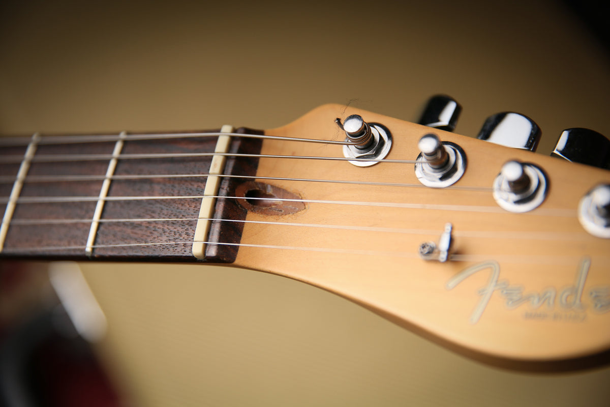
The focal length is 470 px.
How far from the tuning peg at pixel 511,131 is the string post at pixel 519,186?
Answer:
~1 inch.
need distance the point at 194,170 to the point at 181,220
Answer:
~1 inch.
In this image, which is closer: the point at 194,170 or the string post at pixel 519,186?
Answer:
The string post at pixel 519,186.
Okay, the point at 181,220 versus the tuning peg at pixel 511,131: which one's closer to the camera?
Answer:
The tuning peg at pixel 511,131.
